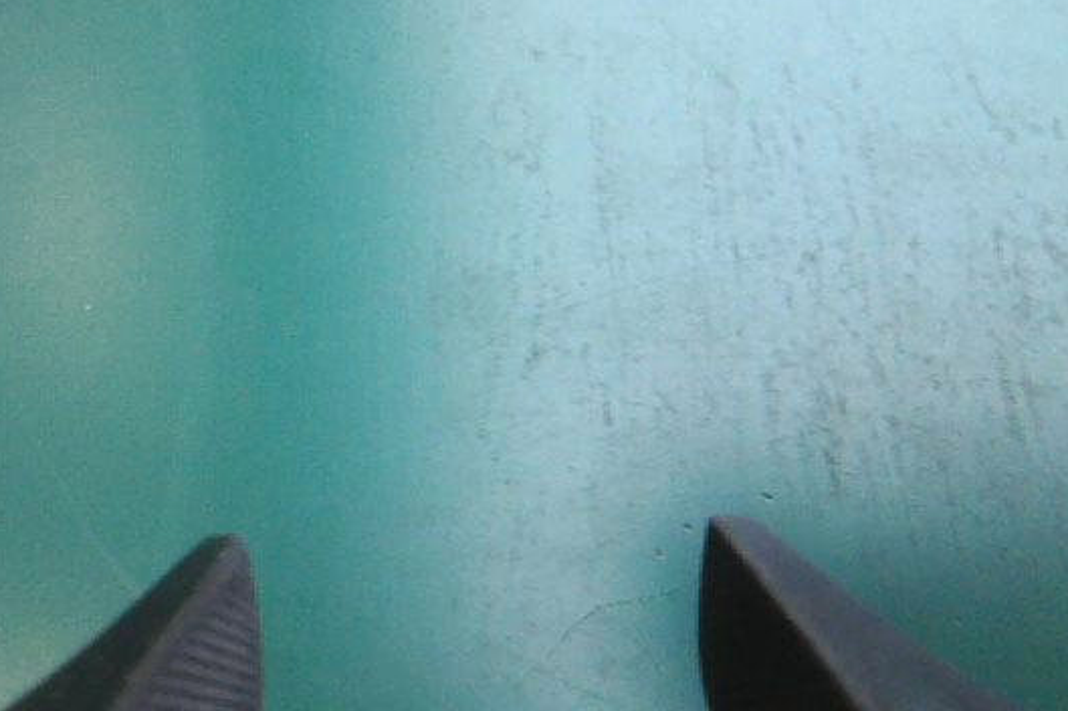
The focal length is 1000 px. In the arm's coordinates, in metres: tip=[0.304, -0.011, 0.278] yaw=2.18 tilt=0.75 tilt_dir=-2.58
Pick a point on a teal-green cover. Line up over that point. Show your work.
Teal-green cover: at (800, 207)
Where the gripper would land: (450, 690)
Gap right in the picture: about 0.135 m
Gap up in the picture: about 0.171 m
Picture right, in the arm's axes = (cos(yaw), sin(yaw)) = (cos(2.18), sin(2.18)) = (-0.572, 0.820)
Picture up, in the arm's axes = (-sin(yaw), cos(yaw)) = (-0.820, -0.572)
Move = gap right * picture right + gap up * picture up = 0.135 * (-0.572, 0.820) + 0.171 * (-0.820, -0.572) = (-0.217, 0.013) m
Target = tip + move = (0.304, -0.011) + (-0.217, 0.013) = (0.087, 0.002) m
Distance to move = sqrt((-0.217)^2 + 0.013^2) = 0.217 m
Lined up to begin with (within 0.02 m)? 0.217 >= 0.02, so no
